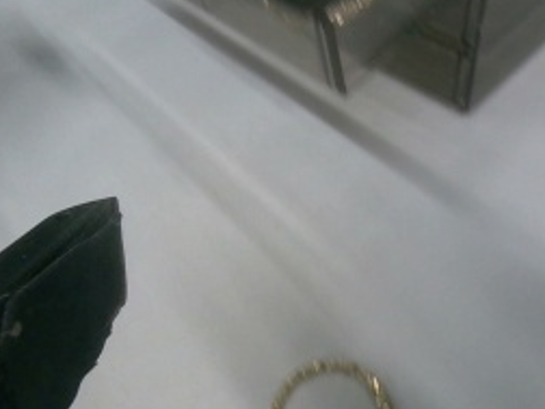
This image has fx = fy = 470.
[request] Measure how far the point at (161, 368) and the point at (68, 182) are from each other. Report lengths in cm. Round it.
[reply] Looks like 12 cm.
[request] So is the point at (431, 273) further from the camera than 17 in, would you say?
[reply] No.
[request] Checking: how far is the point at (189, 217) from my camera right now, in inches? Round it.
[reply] Roughly 9 in from the viewpoint.
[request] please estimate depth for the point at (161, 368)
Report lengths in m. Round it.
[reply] 0.19 m from the camera.
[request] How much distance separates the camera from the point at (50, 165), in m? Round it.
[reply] 0.26 m, roughly.
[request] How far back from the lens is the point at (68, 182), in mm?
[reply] It's roughly 253 mm from the lens.
